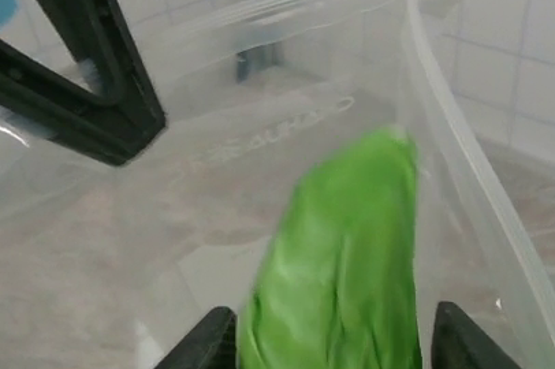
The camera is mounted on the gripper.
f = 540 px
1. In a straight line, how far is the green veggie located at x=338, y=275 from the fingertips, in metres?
0.015
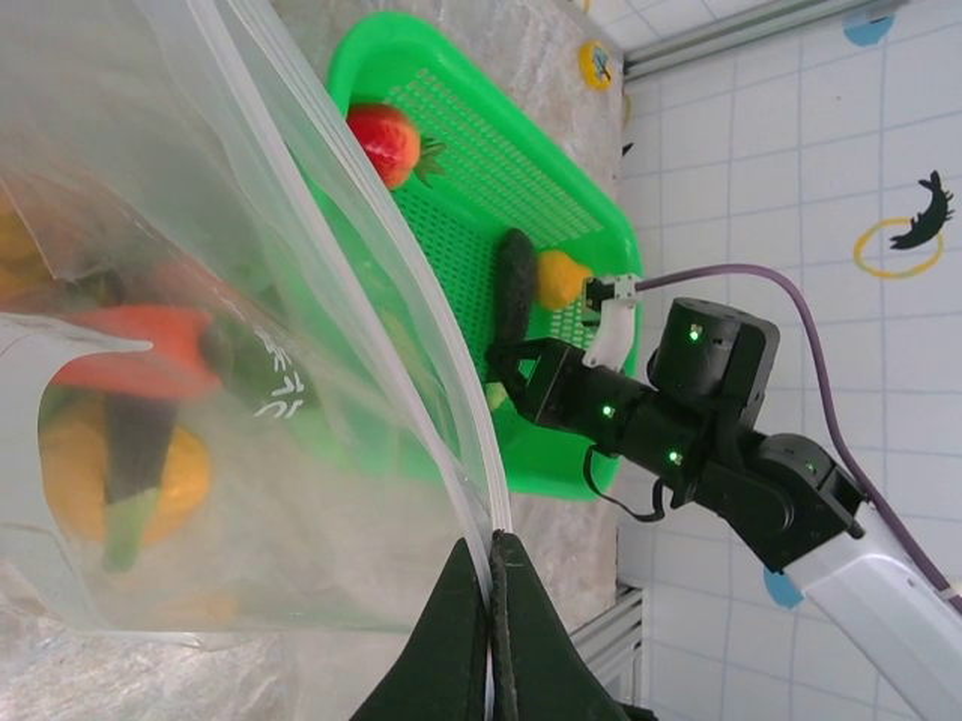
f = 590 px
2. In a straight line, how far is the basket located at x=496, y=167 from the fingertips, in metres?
0.402
